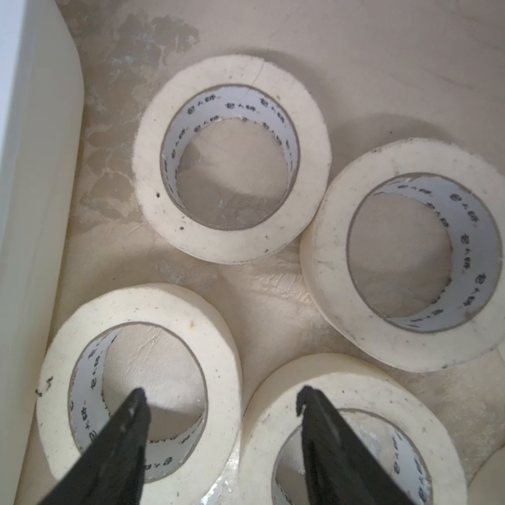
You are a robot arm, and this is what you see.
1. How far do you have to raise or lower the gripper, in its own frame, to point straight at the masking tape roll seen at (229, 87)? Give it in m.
0.087 m up.
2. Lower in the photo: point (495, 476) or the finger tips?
Point (495, 476).
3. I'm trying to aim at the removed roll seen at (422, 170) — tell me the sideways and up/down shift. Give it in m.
0.107 m right and 0.049 m up.
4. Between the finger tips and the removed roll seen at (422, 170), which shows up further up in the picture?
The removed roll seen at (422, 170).
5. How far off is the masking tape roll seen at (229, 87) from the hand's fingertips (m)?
0.156 m.
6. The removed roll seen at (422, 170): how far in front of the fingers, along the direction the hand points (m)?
0.099 m.
